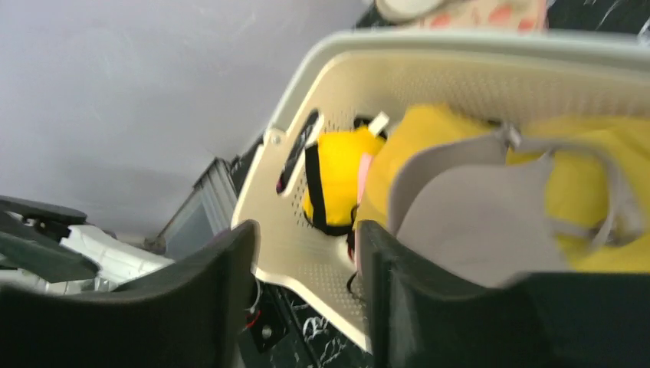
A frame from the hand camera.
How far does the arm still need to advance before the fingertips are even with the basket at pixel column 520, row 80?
0.157 meters.

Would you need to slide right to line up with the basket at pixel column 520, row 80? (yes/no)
Yes.

